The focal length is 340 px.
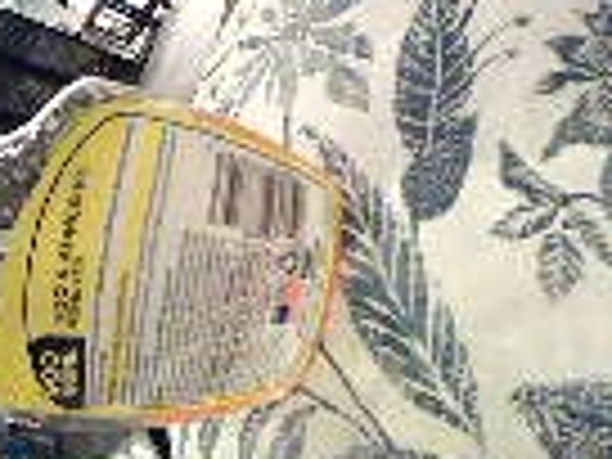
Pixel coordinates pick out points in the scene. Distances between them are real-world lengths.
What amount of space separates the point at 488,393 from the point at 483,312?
2.4 centimetres

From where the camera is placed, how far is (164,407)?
90 millimetres

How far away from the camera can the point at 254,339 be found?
105 mm

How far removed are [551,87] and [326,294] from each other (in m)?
0.104

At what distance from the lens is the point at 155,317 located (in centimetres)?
8.5

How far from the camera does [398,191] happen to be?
11.4 centimetres

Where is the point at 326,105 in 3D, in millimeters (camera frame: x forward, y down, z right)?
(149, -56, 8)

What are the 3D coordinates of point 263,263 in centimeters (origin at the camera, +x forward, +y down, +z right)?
(10.4, 1.0, -1.3)

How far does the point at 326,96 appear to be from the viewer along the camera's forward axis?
0.150m

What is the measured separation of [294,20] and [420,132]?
0.404 ft

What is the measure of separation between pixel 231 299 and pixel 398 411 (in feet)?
0.209

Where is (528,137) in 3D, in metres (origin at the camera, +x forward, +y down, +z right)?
(0.086, -0.029, 0.066)

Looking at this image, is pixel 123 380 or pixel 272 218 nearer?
pixel 123 380

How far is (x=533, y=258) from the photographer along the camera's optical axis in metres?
0.079

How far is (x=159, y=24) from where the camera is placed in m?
3.598

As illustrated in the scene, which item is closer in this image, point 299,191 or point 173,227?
point 173,227

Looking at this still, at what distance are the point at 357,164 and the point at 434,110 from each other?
35mm

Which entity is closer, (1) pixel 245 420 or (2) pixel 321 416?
(2) pixel 321 416

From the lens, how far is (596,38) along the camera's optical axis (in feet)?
0.241

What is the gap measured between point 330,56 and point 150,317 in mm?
136

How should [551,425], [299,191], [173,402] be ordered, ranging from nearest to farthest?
1. [551,425]
2. [173,402]
3. [299,191]

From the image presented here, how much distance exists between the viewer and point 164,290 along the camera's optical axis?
0.282 ft

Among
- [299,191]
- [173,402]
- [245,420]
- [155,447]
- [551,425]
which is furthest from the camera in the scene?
[155,447]
